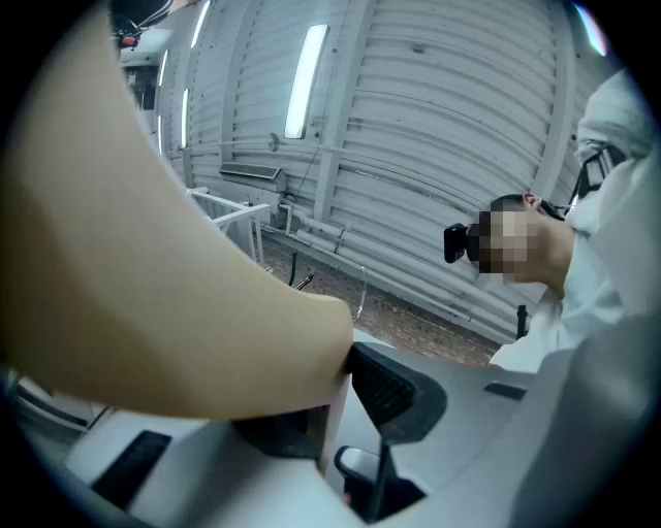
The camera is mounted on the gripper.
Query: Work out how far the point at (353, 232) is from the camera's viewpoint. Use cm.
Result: Its depth is about 177.8 cm.
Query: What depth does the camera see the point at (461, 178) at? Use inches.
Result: It's roughly 41.7 in from the lens.
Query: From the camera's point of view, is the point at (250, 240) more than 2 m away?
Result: Nope.
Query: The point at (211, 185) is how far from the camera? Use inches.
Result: The depth is 102.4 in.
